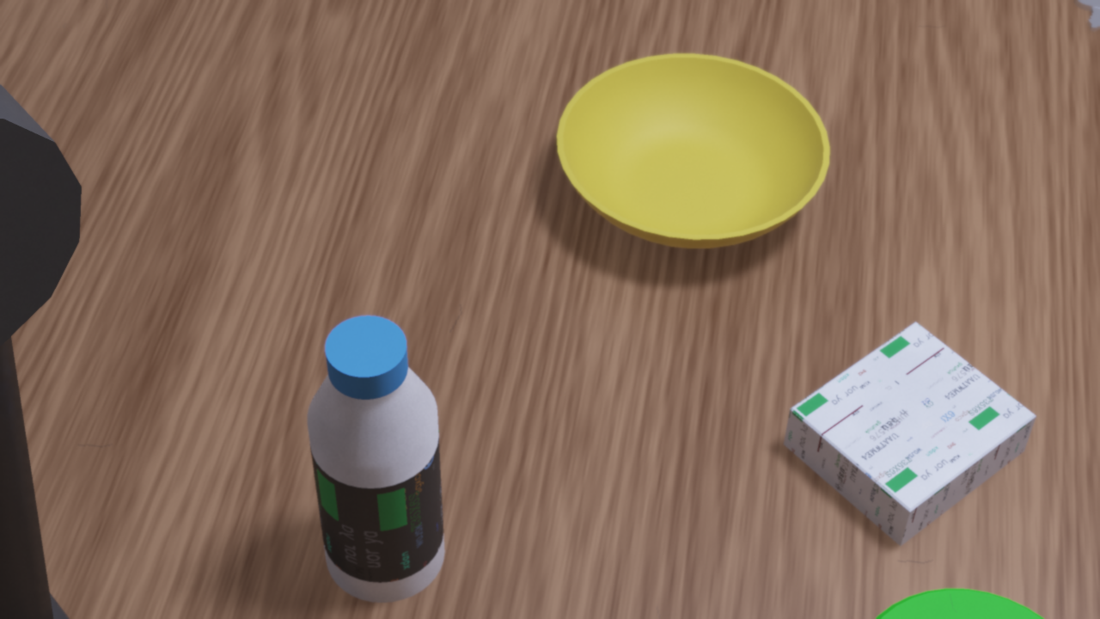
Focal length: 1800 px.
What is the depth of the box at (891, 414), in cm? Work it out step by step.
Actual span: about 7.6 cm
Edge pixels: (843, 372), (976, 488)
Apparent span = sqrt((976 - 843)^2 + (488 - 372)^2) = 176 px
Depth = focal length * actual span / apparent span = 1800 * 7.6 / 176 = 77.7 cm
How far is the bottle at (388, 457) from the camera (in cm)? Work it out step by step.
Actual span: about 4.9 cm
Edge pixels: (312, 463), (439, 454)
Apparent span = sqrt((439 - 312)^2 + (463 - 454)^2) = 127 px
Depth = focal length * actual span / apparent span = 1800 * 4.9 / 127 = 69.4 cm
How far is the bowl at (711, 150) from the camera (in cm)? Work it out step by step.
Actual span: about 13.3 cm
Edge pixels: (558, 150), (828, 150)
Apparent span = 828 - 558 = 270 px
Depth = focal length * actual span / apparent span = 1800 * 13.3 / 270 = 88.7 cm
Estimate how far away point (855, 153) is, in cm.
93.3
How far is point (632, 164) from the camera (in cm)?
91.9
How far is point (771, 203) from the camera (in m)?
0.896
